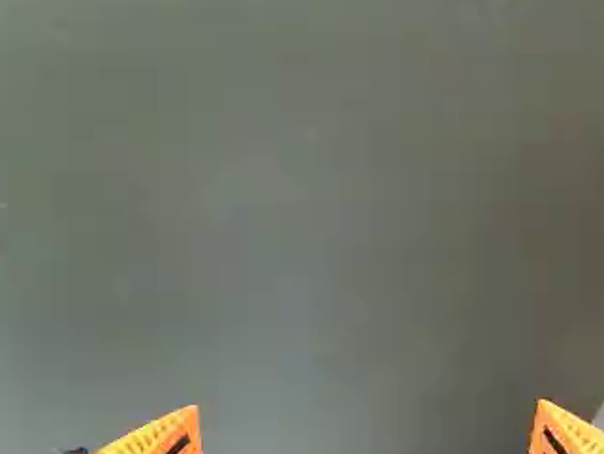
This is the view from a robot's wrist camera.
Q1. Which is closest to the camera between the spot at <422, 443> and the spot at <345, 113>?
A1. I'd say the spot at <345, 113>.

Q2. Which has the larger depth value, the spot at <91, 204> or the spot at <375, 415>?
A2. The spot at <375, 415> is the farther one.

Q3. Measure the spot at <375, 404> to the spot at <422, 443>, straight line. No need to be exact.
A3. That's roughly 12 cm.

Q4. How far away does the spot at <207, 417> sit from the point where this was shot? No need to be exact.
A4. Looks like 35 cm.

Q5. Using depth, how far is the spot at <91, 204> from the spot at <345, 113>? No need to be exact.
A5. About 15 cm.

